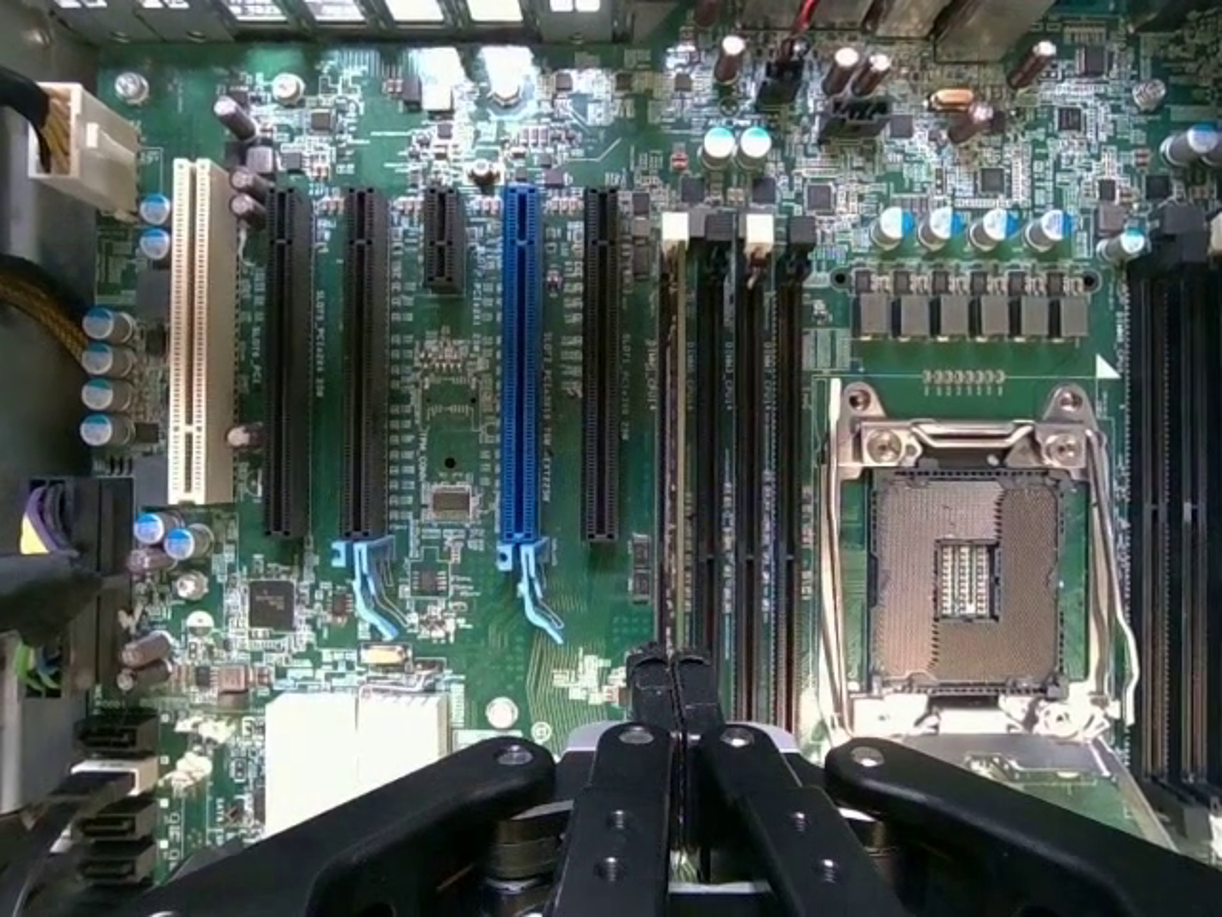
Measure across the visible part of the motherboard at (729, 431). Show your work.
True span ≈ 27.2 cm
Endpoints: (97, 454), (1127, 418)
Span in pixels = √((1127 - 97)² + (454 - 418)²) = 1031 px
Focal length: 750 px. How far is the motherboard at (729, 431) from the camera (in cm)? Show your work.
Distance = focal length × true span / span in pixels = 750 × 27.2 / 1031 = 19.8 cm
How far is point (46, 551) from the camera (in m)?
0.158
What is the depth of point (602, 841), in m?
0.081
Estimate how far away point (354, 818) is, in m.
0.086
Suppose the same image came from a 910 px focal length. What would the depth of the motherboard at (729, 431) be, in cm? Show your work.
Distance = focal length × true span / span in pixels = 910 × 27.2 / 1031 = 24.0 cm
